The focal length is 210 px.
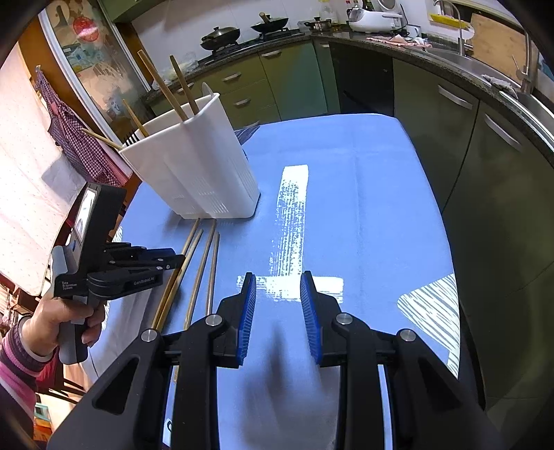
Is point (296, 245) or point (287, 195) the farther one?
point (287, 195)

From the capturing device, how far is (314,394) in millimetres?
150

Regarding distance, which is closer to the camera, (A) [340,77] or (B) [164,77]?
(A) [340,77]

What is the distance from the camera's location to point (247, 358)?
18.6 centimetres

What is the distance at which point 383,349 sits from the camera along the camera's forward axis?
6.5 cm

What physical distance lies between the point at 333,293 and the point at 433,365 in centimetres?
15.5

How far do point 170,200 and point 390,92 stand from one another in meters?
0.891

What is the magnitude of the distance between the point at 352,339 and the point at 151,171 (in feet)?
0.876

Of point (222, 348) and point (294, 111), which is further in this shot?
point (294, 111)

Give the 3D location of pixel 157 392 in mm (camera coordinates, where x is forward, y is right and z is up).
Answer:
(48, -41, -56)

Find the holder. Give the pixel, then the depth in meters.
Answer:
(194, 172), 0.220 meters

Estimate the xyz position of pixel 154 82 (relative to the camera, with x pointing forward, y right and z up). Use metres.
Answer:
(1.230, -0.986, 1.188)

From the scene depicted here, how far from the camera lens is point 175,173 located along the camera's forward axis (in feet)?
0.740

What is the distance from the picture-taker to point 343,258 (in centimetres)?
21.9

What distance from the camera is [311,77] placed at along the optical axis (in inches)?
50.70

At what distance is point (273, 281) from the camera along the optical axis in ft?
0.748

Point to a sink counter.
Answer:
[485, 69]

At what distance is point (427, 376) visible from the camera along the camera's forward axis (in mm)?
47

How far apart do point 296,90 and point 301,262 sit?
5.157ft
